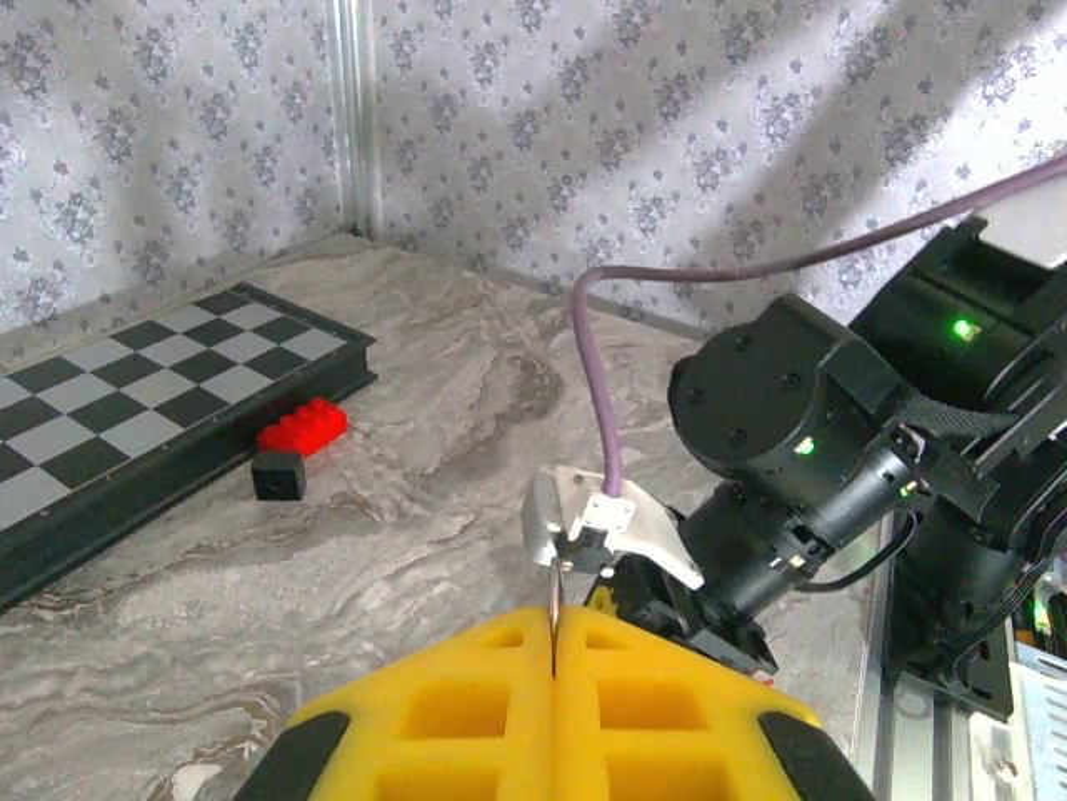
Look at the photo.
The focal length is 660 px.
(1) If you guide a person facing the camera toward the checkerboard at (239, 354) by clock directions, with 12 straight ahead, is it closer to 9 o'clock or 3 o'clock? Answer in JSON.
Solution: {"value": "3 o'clock"}
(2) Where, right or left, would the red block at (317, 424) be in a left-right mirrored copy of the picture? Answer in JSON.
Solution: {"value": "right"}
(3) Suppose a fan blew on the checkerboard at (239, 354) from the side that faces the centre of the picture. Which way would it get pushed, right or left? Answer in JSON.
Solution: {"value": "left"}
